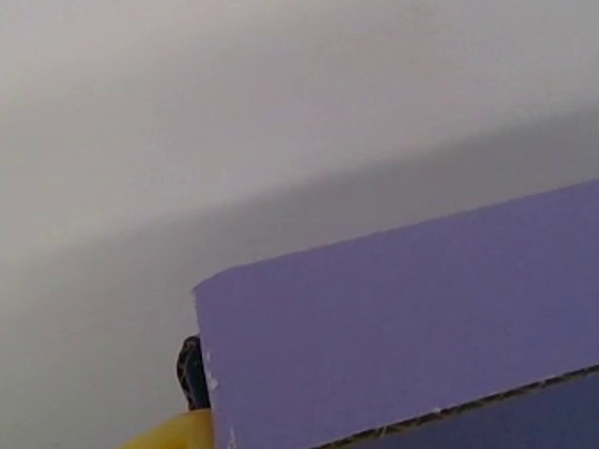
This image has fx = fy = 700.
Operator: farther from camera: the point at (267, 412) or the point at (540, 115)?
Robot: The point at (540, 115).
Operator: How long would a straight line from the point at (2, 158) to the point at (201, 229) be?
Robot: 0.072m.
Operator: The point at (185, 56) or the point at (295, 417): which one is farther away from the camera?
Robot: The point at (185, 56).
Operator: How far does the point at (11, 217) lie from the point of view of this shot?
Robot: 0.214m.
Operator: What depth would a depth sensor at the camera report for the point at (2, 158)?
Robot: 0.222m.
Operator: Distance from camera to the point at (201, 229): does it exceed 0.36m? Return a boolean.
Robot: False
